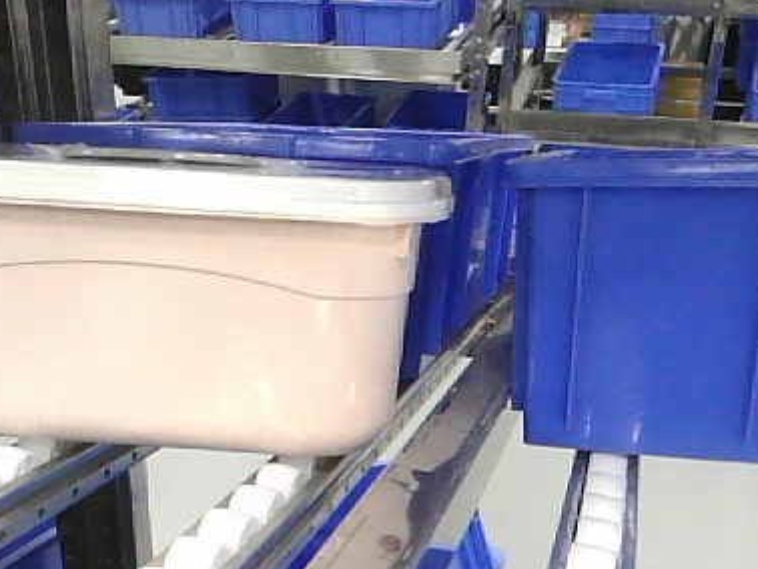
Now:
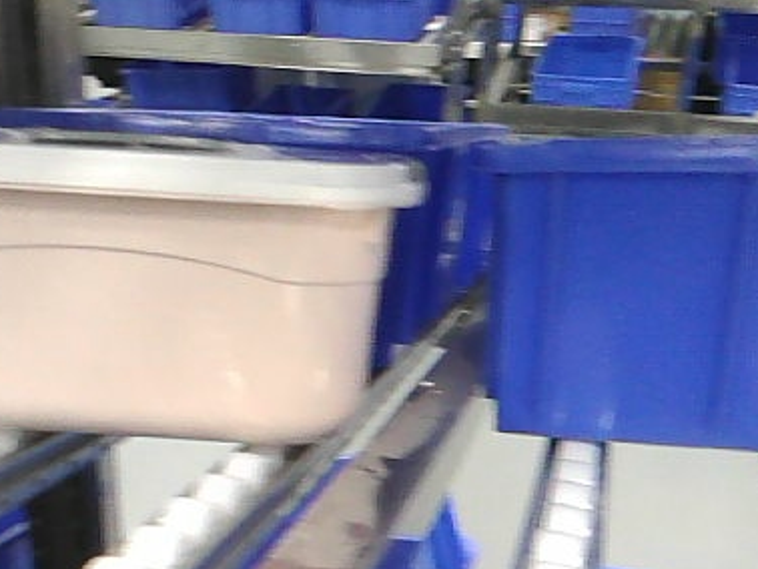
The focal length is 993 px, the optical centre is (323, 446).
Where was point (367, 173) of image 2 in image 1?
[395, 189]
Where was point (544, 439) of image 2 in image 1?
[573, 452]
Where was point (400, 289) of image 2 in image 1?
[427, 301]
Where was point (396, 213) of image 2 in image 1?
[423, 227]
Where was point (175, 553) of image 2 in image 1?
[213, 564]
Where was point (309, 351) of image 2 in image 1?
[341, 364]
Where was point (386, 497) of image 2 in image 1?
[418, 510]
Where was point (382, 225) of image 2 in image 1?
[409, 240]
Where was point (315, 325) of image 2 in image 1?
[347, 339]
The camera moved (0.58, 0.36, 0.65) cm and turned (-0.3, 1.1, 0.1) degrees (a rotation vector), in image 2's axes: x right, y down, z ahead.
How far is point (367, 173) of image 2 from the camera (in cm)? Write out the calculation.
In image 1: (395, 189)
Lens distortion: small
Without the rotation = (395, 189) rotated by (0.3, -1.1, -0.1) degrees = (375, 184)
Parallax in y = 184 − 173 = 11 px
Pixels from centre = 184 − 446 = -262 px
Depth = (focal length × move down − pixels from centre × move ahead) ÷ parallax = (993 × 0.36 − (-262) × 0.65) ÷ 11 = (357.48 − (-170.3)) ÷ 11 = 527.78 ÷ 11 = 48.0 cm
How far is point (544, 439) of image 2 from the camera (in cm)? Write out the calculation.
In image 1: (573, 452)
Lens distortion: small
Without the rotation = (573, 452) rotated by (0.3, -1.1, -0.1) degrees = (553, 446)
Parallax in x = 553 − 544 = 9 px, too small to triangulate
Depth ≈ 59.4 cm
